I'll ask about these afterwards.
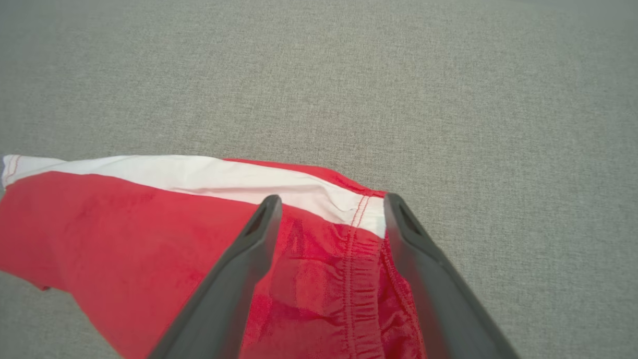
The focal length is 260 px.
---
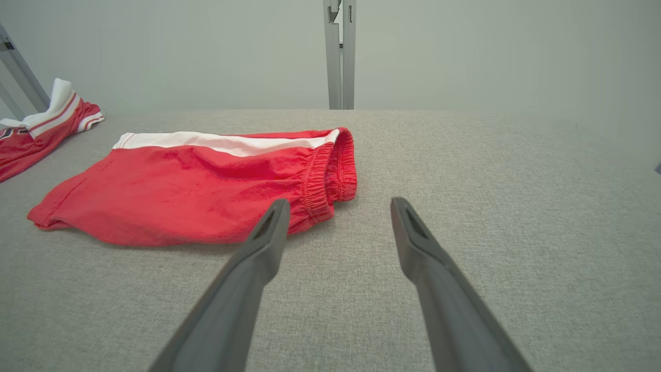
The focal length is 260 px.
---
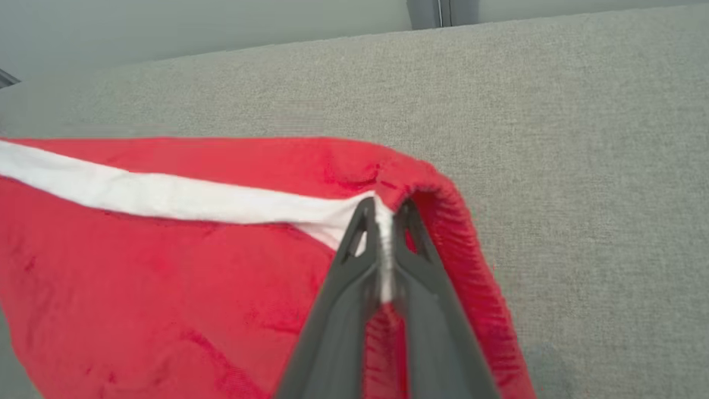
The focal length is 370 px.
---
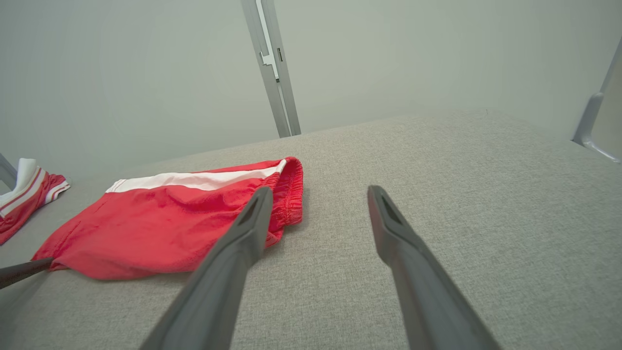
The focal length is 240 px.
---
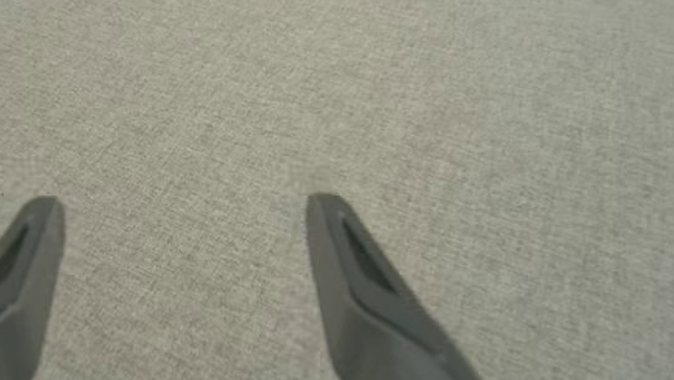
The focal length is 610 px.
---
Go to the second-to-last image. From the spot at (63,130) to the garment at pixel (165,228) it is 83 centimeters.
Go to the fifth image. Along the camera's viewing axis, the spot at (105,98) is 21 centimeters out.
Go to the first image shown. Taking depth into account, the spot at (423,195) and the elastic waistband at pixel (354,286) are 9 centimeters apart.
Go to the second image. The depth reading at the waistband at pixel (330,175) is 23 centimeters.
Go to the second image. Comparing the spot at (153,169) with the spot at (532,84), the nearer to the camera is the spot at (153,169).
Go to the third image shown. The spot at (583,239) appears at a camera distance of 19 centimeters.
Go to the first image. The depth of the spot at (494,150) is 20 centimeters.
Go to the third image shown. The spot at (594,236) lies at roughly 19 centimeters from the camera.
